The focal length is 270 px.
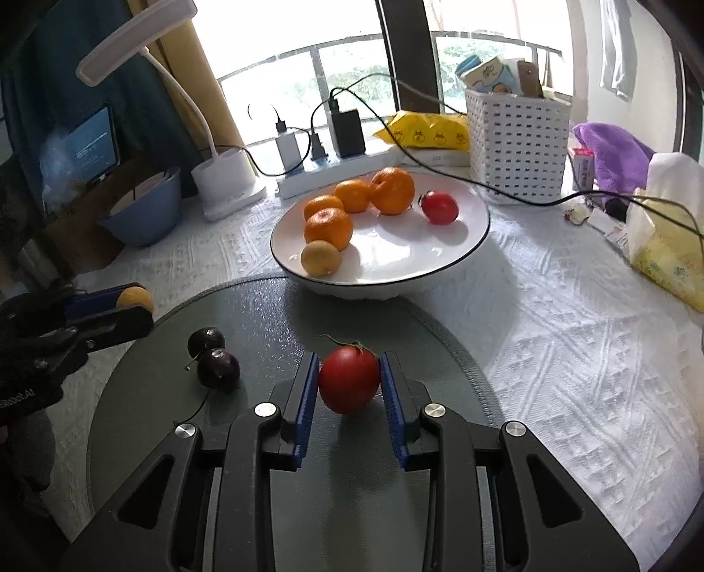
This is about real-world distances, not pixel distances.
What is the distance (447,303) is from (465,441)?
117 millimetres

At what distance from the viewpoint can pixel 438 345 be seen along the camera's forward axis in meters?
0.15

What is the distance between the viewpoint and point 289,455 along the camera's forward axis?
64mm

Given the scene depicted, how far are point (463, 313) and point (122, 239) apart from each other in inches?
18.22

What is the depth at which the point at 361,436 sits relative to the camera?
120mm

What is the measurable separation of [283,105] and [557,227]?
1.90 metres

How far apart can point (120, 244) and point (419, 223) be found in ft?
1.66

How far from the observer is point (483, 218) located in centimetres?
18.0

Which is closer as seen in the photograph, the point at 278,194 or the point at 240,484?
the point at 240,484

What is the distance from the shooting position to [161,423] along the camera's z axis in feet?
0.45

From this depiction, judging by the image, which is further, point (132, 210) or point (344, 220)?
point (132, 210)

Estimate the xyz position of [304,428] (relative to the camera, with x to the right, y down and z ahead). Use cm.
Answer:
(-1.4, 4.4, 7.7)

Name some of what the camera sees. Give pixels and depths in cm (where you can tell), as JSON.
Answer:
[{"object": "red tomato", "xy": [349, 379], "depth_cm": 11.0}, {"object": "white plate", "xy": [467, 247]}, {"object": "dark mat", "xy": [273, 308], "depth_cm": 19.7}]

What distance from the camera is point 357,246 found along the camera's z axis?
221 mm

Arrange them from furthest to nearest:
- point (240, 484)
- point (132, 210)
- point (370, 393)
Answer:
point (132, 210)
point (370, 393)
point (240, 484)

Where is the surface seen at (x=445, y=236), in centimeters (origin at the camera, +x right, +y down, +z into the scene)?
(7.8, -4.1, 20.6)

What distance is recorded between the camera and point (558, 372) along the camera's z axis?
115 mm

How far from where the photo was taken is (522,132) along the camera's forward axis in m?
0.18
